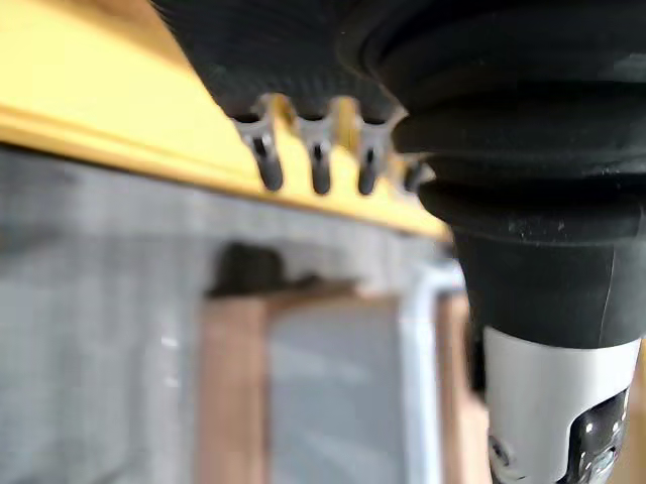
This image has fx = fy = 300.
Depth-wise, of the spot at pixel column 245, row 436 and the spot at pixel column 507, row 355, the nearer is the spot at pixel column 507, row 355.
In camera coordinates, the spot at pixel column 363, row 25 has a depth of two inches.
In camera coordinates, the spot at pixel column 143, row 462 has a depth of nineteen inches.
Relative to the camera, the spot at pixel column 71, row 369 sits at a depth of sixteen inches.
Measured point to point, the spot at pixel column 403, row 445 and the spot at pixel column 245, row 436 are twelve inches apart.
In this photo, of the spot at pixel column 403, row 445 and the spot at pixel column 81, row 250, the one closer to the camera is the spot at pixel column 403, row 445.
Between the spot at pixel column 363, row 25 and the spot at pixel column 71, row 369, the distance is twenty-two inches.
